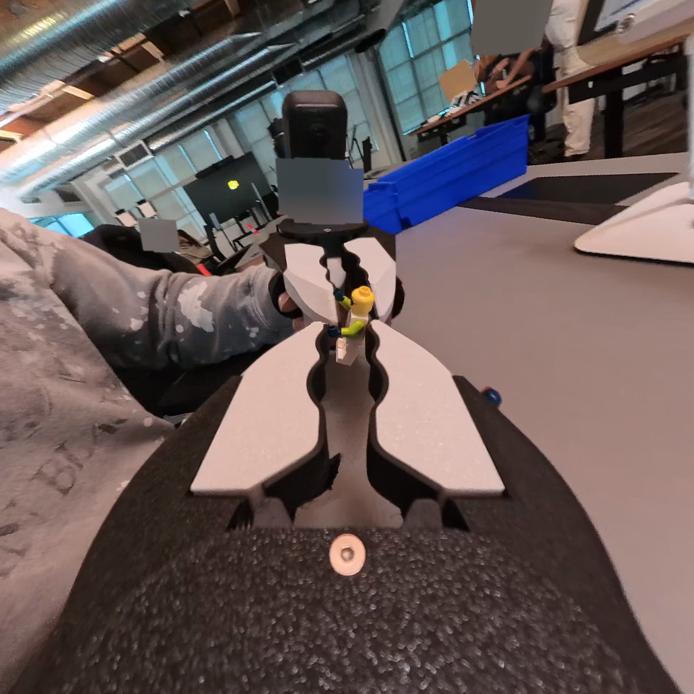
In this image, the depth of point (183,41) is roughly 414.9cm.
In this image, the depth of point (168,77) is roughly 420.0cm.
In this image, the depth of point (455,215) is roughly 60.5cm.
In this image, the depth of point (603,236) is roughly 31.6cm.
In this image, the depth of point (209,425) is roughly 7.8cm.
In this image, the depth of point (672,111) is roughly 282.0cm.
